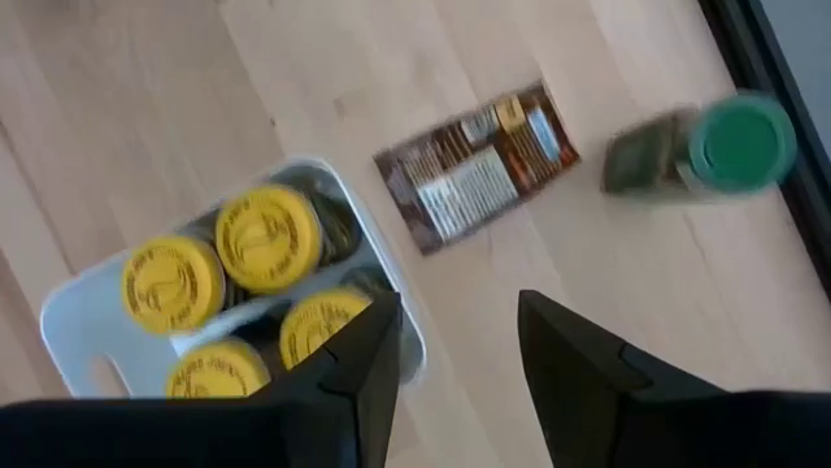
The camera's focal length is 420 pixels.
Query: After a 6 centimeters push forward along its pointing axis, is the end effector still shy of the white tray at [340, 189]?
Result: yes
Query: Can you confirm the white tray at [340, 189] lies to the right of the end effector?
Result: no
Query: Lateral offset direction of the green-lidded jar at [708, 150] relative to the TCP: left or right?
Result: I'd say right.
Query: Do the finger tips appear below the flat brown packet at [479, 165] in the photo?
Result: Yes.
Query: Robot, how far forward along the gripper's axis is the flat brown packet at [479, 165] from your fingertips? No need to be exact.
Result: Around 20 centimeters forward.
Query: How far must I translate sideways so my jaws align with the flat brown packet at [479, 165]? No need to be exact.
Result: About 3 centimeters to the right, I think.
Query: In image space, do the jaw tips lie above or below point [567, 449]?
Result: In the image, the jaw tips are above point [567, 449].
